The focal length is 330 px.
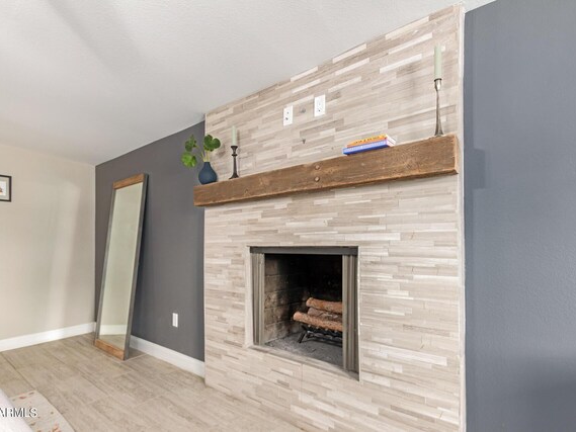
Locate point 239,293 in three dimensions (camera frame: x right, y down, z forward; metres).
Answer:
(-0.34, 0.54, 2.28)

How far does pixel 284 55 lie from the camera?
1867mm

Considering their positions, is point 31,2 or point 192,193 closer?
point 31,2

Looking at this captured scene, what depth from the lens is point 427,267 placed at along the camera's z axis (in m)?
1.49

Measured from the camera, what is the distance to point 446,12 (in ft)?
4.89

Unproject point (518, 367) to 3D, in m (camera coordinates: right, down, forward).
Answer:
(0.96, 0.63, 1.36)

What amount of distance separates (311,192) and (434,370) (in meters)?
1.06

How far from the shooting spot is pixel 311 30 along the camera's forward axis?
1.65 meters

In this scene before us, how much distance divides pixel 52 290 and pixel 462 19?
14.8 ft

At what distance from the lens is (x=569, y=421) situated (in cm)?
125

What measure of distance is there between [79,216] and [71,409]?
2.50m

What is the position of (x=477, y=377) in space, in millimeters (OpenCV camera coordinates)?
(837, 716, 1444)

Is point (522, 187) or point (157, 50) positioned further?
point (157, 50)

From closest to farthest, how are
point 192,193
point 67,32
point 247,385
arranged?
point 67,32 < point 247,385 < point 192,193

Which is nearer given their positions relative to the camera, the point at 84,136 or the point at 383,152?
the point at 383,152

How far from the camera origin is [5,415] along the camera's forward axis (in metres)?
1.07

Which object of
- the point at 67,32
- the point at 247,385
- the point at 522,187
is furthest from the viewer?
the point at 247,385

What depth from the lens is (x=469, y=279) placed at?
147 cm

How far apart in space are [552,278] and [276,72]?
177 cm

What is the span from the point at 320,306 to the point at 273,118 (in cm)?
131

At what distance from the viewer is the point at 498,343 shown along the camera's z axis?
1401 mm

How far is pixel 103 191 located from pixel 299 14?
3.46 m

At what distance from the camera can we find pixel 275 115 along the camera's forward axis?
2.16m
